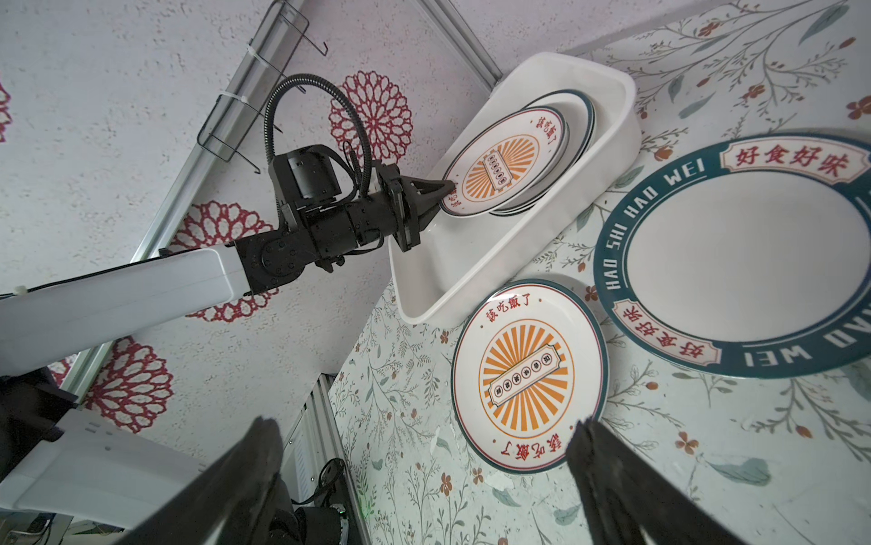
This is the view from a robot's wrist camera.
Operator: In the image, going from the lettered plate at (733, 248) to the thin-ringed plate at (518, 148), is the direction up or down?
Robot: up
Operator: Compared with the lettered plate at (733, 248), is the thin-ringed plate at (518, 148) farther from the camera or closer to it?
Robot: farther
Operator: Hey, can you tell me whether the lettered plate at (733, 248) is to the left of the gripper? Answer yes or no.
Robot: No
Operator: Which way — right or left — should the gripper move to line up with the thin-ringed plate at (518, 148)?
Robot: right
